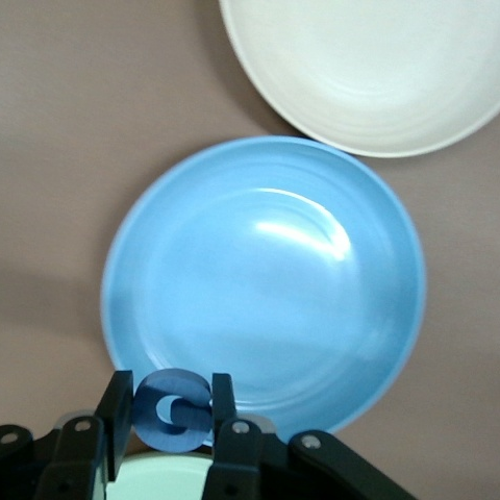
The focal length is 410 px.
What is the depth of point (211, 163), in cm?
23.0
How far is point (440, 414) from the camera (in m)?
0.302
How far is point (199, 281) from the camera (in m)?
0.257
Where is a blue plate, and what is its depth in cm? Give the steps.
Position in the image: (267, 266)
Endpoints: (123, 222), (417, 336)
Size in the image = √((417 − 123)² + (336 − 222)²) = 315 px
Physical size ≈ 19.6 cm
Depth = focal length × physical size ÷ size in the image = 410 × 19.6 ÷ 315 = 25.5 cm
